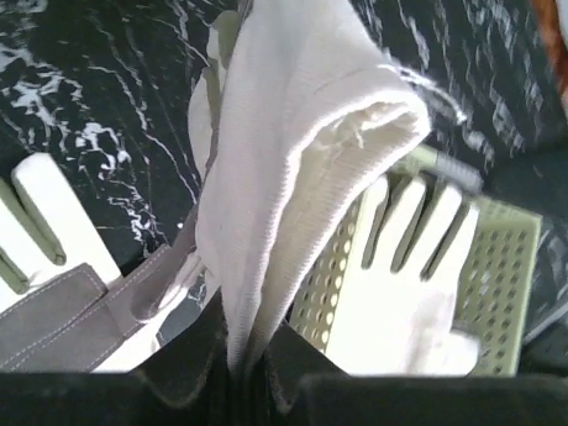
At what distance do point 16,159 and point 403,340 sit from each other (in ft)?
1.189

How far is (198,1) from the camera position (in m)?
0.430

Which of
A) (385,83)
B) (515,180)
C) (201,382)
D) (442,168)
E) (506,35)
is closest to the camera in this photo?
(201,382)

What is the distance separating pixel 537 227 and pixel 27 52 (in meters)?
0.482

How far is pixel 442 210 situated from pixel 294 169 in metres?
0.375

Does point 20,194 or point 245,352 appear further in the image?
point 20,194

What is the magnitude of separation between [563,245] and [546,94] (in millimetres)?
194

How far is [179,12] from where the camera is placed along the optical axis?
0.421 metres

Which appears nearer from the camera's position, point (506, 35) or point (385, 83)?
point (385, 83)

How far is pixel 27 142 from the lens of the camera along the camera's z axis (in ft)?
1.160

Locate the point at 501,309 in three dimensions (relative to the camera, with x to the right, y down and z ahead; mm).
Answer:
(214, 95, 488)

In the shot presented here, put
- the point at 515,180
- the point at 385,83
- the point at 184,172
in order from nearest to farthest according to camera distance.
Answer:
the point at 385,83 → the point at 515,180 → the point at 184,172

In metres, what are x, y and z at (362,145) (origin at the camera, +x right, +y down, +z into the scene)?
(0.017, -0.014, 0.106)

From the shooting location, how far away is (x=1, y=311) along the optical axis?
12.80 inches

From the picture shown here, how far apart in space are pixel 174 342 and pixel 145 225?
1.020 feet

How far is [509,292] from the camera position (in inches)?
19.25

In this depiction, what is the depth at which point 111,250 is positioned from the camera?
0.376 m

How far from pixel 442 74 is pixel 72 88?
0.399 meters

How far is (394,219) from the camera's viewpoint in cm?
44.7

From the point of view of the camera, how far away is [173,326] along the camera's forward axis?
0.395 metres

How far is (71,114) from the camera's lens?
0.370 m

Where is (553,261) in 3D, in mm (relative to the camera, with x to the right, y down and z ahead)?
(339, 61, 632)

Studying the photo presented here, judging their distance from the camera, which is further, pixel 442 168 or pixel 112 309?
pixel 442 168
